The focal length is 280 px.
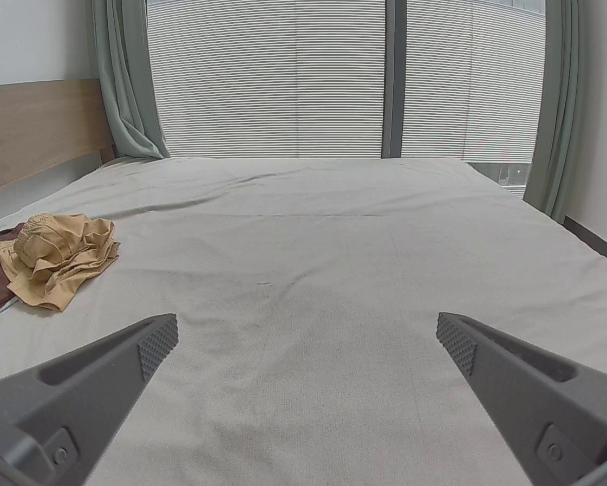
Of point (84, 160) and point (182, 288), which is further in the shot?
point (84, 160)

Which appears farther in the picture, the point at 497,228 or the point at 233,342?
the point at 497,228

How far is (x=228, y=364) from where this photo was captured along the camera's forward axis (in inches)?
15.73

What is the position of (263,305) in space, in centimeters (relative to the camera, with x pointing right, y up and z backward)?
(-7.0, -11.2, -50.3)

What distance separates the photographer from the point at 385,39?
1.199 m

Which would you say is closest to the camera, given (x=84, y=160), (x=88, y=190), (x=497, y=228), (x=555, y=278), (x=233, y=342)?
(x=233, y=342)

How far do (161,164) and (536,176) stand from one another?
2145 millimetres

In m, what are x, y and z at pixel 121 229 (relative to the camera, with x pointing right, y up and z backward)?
(-0.520, 0.016, -0.725)

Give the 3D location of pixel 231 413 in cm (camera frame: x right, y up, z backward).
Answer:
(-8.8, -21.8, -33.4)

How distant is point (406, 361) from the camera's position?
387 mm

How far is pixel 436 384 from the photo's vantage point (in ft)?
1.144

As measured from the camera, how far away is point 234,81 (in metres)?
1.304

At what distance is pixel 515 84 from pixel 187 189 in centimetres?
179.5

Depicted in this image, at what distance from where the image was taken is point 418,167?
122.1cm

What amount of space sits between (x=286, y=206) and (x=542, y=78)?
1694mm

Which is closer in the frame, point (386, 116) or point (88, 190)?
point (88, 190)

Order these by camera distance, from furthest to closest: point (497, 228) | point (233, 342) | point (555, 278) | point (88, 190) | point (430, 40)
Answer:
point (430, 40)
point (88, 190)
point (497, 228)
point (555, 278)
point (233, 342)

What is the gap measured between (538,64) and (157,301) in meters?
2.067

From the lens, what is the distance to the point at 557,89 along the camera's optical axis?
1.048m

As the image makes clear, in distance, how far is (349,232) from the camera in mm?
716

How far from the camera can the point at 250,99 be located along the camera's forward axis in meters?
1.358

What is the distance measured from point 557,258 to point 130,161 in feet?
5.912

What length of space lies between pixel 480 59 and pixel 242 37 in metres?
1.313
